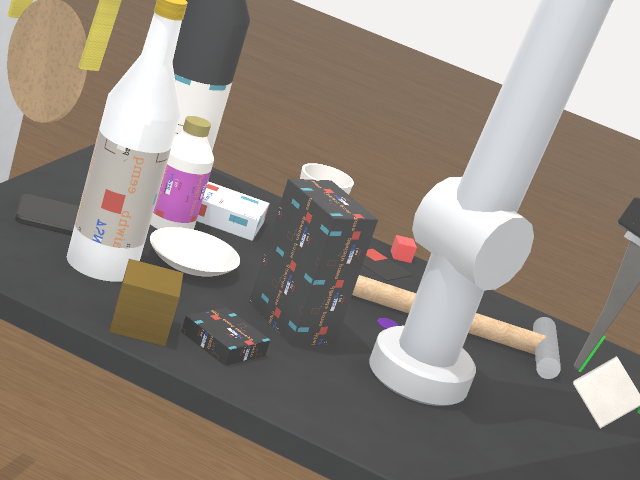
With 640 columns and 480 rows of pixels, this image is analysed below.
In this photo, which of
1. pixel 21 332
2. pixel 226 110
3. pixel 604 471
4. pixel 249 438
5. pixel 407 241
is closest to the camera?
pixel 249 438

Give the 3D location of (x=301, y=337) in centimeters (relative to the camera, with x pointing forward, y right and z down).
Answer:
(147.3, -1.9, 10.2)

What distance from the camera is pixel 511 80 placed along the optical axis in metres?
1.359

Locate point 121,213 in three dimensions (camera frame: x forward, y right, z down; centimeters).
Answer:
(144.8, -20.4, -2.7)

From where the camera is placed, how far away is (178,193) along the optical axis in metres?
1.617

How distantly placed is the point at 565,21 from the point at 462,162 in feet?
11.879

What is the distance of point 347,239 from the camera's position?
1.439 m

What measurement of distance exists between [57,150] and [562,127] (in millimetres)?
2509

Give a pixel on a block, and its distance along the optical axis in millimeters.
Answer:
[147, 302], 1370 millimeters

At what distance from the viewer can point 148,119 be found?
1409 mm

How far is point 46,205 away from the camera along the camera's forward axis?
1583mm

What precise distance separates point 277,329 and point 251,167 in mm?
2797

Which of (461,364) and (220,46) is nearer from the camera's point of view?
(461,364)

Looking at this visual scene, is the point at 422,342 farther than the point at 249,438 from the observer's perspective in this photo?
Yes

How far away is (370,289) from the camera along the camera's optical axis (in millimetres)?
1616

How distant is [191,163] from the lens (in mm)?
1603

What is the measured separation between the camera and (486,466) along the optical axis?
136.7 centimetres

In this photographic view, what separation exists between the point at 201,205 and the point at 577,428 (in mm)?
513
